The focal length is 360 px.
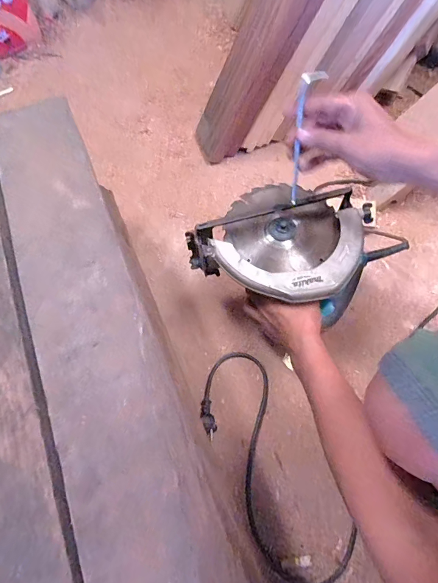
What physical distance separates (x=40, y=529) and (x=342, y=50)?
94.2 cm

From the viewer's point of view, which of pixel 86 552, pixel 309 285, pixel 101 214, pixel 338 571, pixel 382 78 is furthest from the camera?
pixel 382 78

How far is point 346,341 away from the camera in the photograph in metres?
0.701

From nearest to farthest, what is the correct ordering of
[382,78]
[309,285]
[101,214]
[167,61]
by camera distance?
1. [101,214]
2. [309,285]
3. [382,78]
4. [167,61]

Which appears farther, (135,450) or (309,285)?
(309,285)

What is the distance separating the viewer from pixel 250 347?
69.5 cm

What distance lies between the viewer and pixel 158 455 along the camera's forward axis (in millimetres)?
322

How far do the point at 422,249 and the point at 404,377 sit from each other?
63.5cm

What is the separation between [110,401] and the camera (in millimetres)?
340

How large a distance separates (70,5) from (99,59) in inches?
14.73

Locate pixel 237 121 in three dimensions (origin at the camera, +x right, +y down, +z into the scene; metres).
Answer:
(0.046, -0.419, 0.879)

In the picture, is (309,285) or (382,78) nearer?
(309,285)

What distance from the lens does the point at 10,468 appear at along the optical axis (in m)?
0.324

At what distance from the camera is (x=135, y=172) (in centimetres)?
90.0

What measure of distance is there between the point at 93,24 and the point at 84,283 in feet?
4.233

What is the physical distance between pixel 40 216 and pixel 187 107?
0.726 meters

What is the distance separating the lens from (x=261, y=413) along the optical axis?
654 mm

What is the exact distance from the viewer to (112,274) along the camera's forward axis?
396 mm

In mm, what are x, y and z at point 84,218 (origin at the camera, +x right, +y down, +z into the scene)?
(-159, -86, 424)

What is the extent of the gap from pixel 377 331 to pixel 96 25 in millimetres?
1350

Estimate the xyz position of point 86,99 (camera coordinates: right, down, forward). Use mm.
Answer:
(-384, -557, 1025)

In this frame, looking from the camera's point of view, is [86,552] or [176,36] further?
[176,36]

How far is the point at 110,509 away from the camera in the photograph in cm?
30.4
